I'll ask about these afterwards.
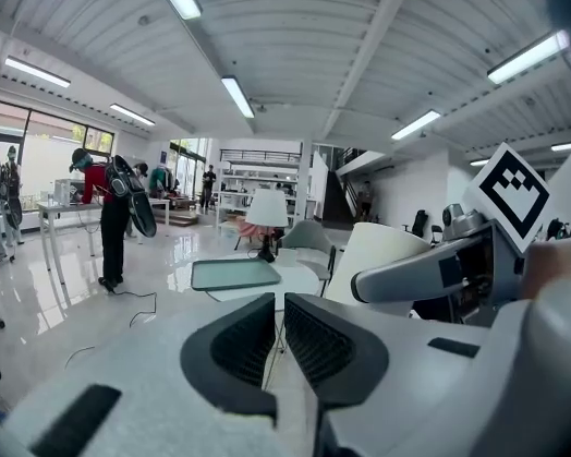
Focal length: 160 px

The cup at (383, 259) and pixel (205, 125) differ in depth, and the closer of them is the cup at (383, 259).
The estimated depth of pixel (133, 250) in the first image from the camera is 196 cm.
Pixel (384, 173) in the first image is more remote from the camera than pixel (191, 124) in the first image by 185 cm.
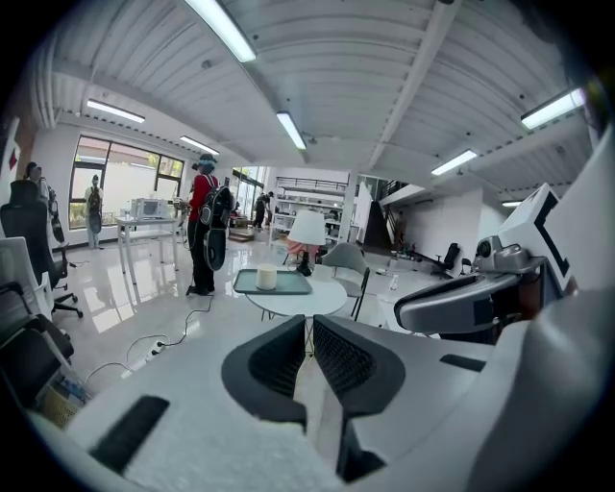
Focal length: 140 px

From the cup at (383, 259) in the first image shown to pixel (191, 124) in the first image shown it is 510 cm.
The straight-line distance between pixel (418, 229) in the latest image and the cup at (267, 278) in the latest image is 641 cm.
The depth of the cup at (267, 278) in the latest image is 56 cm.
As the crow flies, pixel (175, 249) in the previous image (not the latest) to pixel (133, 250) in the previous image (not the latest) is 67 cm.
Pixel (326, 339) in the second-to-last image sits 7 cm from the camera.
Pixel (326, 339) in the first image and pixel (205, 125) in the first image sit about 498 cm from each other.
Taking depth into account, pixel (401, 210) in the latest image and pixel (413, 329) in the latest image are 687 cm apart.
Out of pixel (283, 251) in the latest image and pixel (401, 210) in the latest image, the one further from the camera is pixel (401, 210) in the latest image.
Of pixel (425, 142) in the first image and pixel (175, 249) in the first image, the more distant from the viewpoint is pixel (425, 142) in the first image.
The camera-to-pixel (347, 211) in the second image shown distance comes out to 385 cm.
